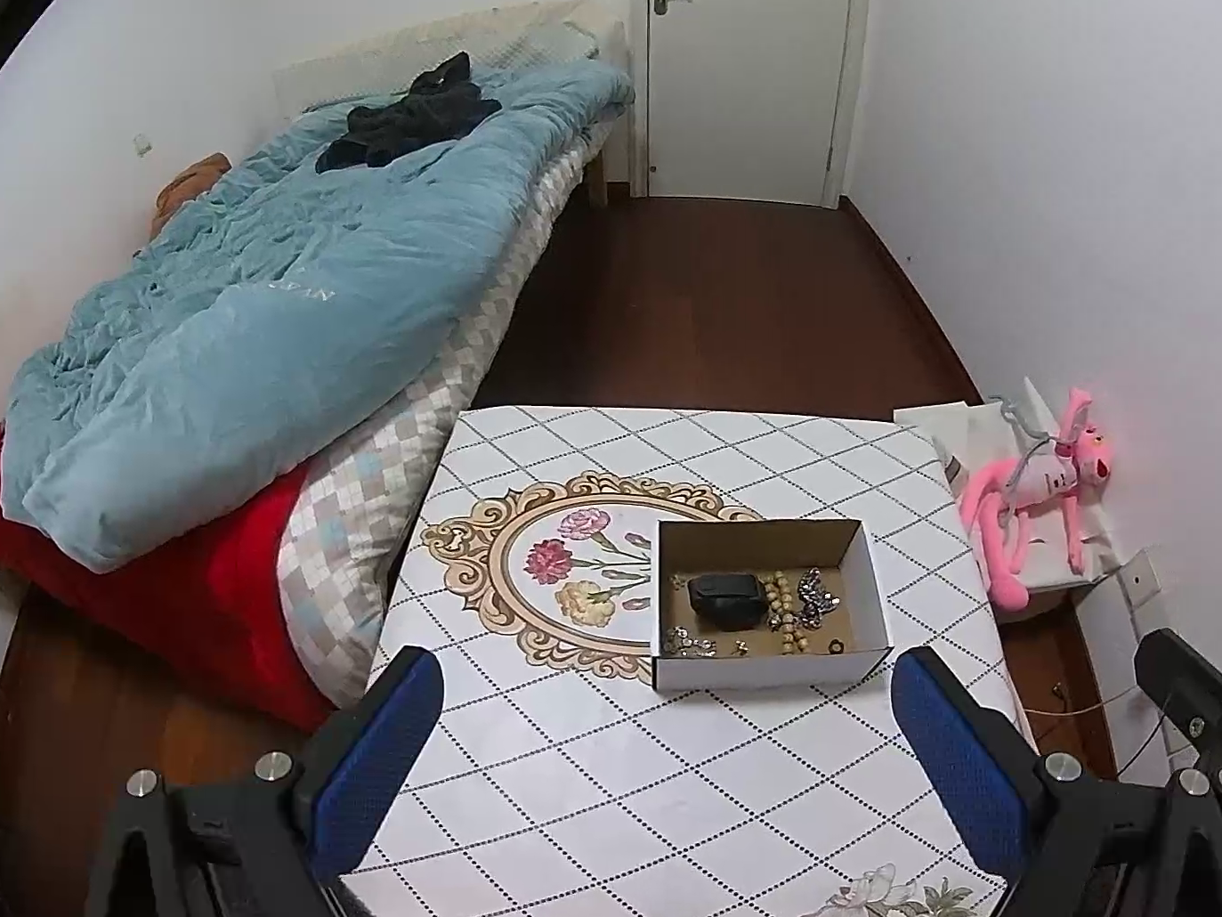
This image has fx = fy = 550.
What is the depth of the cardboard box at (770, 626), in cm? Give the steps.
Real size ≈ 13.6 cm
Edges: (769, 521), (771, 686)
Size in pixels = sqrt((771 - 769)^2 + (686 - 521)^2) = 165 px
Depth = focal length * real size / size in pixels = 550 * 13.6 / 165 = 45.3 cm
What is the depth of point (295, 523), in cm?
46.2
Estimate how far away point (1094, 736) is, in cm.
70.4
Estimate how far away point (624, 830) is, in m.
0.348
